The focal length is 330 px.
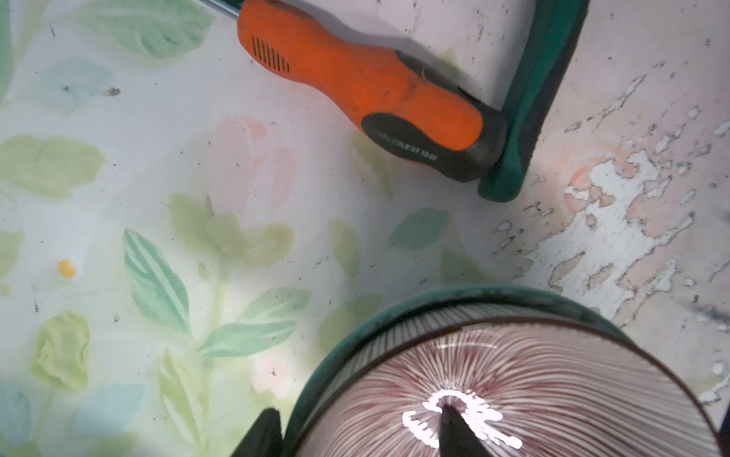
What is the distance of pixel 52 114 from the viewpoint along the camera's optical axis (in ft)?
0.451

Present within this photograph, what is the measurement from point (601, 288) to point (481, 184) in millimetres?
71

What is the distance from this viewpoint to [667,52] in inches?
5.29

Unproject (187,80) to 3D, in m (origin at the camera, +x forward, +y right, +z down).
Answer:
(0.135, -0.074, -0.057)

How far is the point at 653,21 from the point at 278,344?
199mm

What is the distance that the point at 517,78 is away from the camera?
0.416ft

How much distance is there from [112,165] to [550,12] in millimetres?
180

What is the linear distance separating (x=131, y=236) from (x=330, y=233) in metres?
0.089

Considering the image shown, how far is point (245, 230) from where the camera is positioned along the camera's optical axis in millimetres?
144

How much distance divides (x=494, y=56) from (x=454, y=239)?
0.071m

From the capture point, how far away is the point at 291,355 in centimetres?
15.2

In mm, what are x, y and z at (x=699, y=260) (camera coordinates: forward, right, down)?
(146, 144, 13)

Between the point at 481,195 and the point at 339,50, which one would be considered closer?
the point at 339,50

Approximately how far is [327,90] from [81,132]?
0.110 m

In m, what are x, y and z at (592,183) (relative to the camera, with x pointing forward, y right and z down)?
(0.141, 0.095, -0.018)

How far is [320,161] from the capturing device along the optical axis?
0.459 feet

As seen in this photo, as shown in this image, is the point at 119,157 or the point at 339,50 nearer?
the point at 339,50

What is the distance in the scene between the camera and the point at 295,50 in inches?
4.48

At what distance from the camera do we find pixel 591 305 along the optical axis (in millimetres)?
148

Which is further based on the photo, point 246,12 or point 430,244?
point 430,244

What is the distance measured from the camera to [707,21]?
0.133m
